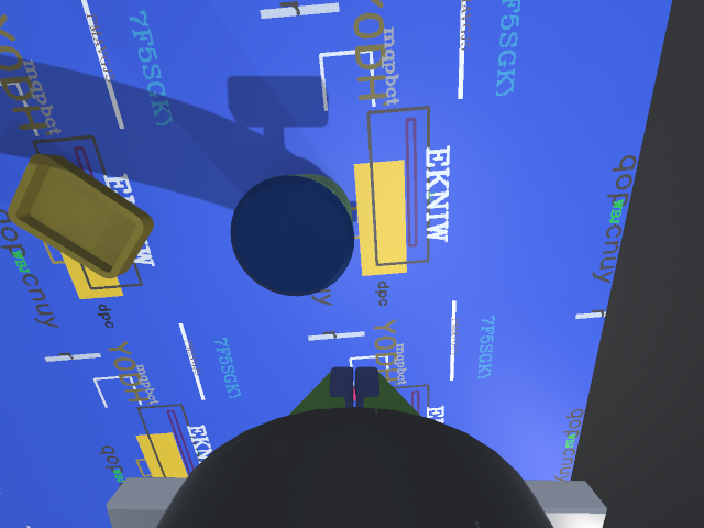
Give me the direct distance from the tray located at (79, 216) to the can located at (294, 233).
Roughly 24.3 cm in a straight line.
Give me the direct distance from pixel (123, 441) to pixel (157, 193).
Roughly 31.6 cm in a straight line.
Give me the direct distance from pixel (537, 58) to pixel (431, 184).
Roughly 12.7 cm in a straight line.
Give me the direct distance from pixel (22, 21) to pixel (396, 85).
Roughly 29.7 cm in a straight line.
